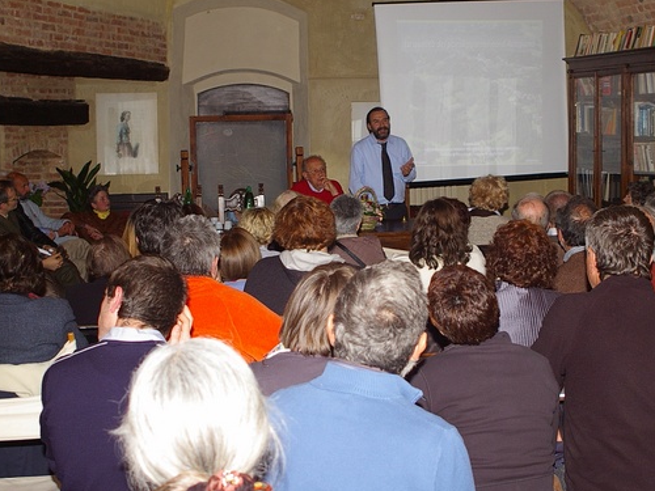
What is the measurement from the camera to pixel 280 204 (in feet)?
21.5

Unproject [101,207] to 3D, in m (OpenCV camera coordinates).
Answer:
(-2.06, -0.35, 9.20)

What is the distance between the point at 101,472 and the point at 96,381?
0.23 metres

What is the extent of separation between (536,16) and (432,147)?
1.79 metres

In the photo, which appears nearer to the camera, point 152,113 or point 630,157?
point 630,157

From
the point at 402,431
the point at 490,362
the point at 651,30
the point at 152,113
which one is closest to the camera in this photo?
the point at 402,431

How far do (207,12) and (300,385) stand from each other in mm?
9746

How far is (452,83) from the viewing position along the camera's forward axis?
10420 millimetres

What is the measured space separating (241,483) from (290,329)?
1.28 metres

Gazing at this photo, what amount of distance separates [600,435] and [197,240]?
178 centimetres

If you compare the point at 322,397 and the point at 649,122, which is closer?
the point at 322,397

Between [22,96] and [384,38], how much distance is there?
369 centimetres

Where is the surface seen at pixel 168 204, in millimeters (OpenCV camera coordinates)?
(-689, -177, 4353)

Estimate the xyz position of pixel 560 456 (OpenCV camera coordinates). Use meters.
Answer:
(0.85, 0.77, 3.59)

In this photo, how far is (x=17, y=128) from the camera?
1027 cm

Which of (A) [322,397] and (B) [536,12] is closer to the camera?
(A) [322,397]

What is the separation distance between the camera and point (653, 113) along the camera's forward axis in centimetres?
923

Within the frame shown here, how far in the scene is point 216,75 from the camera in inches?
457

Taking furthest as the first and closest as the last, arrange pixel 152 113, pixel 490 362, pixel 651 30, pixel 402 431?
pixel 152 113 → pixel 651 30 → pixel 490 362 → pixel 402 431

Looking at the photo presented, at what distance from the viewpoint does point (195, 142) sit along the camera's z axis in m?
11.7

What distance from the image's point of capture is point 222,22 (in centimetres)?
1148

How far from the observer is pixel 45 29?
9.57m

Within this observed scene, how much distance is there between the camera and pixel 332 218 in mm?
4685
